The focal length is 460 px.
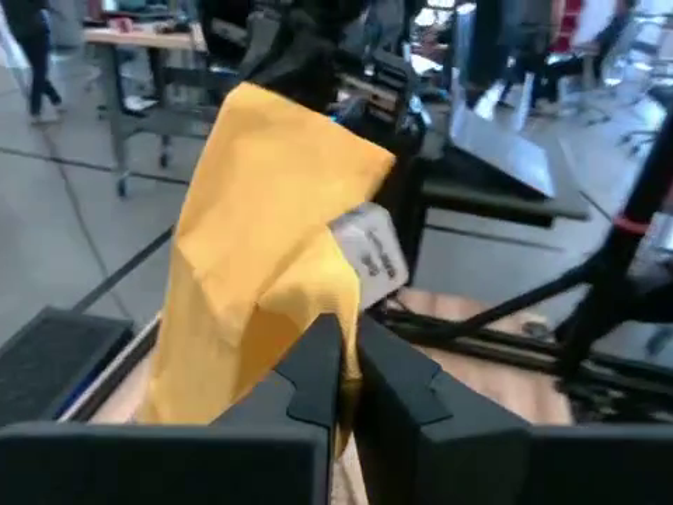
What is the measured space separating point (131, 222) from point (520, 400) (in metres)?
2.56

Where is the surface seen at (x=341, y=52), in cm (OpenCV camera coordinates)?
(0.3, -13.9, 31.7)

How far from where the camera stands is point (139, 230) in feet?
8.76

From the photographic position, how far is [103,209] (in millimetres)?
2847

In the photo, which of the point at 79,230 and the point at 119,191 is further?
the point at 119,191

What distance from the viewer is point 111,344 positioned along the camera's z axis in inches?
39.50

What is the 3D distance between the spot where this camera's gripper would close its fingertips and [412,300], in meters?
0.88

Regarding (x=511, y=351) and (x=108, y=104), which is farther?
(x=108, y=104)

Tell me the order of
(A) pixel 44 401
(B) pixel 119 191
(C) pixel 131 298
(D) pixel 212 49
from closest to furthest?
(D) pixel 212 49
(A) pixel 44 401
(C) pixel 131 298
(B) pixel 119 191

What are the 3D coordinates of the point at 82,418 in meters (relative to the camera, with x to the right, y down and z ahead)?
(-0.394, 0.257, 0.667)

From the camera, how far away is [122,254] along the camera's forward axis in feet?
8.01

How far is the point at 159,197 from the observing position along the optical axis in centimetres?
304.3

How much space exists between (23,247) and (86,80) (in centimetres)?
323.1

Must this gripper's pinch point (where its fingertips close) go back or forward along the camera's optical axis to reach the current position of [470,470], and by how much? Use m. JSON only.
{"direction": "back", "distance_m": 0.064}

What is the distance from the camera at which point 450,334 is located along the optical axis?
87.1 cm

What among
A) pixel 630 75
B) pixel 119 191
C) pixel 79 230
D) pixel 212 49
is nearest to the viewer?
pixel 212 49

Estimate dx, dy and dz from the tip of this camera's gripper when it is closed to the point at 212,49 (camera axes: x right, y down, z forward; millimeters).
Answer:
(-107, -192, 268)

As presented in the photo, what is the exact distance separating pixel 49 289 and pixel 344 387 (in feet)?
8.21

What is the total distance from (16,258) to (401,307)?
2333 millimetres

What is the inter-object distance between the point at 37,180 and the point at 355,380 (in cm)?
377.3

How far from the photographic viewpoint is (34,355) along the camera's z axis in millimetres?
966

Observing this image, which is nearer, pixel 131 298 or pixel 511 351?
pixel 511 351

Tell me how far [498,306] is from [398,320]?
192 millimetres

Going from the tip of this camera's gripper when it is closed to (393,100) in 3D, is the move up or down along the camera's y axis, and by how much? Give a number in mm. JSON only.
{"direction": "up", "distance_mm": 128}

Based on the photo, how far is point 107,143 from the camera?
11.857ft

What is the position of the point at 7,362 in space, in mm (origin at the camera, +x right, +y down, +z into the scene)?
(-729, 244, 940)

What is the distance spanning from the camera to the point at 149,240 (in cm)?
259.2
